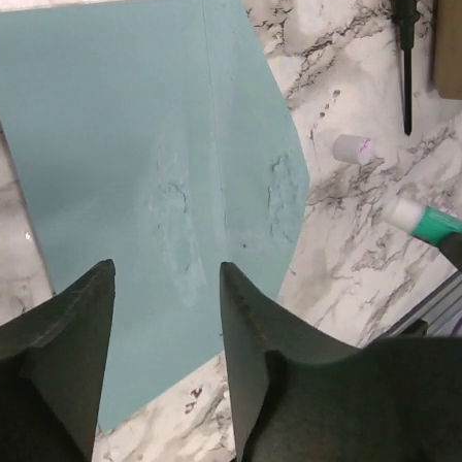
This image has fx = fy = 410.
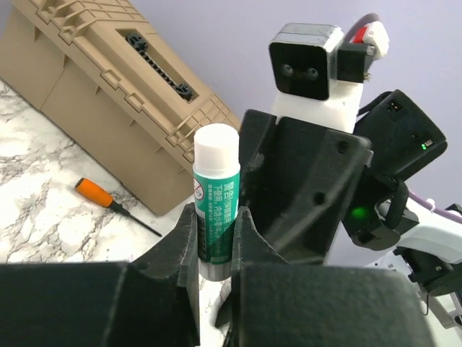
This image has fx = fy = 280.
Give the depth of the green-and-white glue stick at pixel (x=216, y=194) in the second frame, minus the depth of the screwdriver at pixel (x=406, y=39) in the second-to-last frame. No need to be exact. -0.19 m
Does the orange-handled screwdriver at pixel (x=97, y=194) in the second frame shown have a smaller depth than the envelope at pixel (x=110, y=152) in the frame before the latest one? Nope
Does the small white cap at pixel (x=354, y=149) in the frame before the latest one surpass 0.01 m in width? Yep
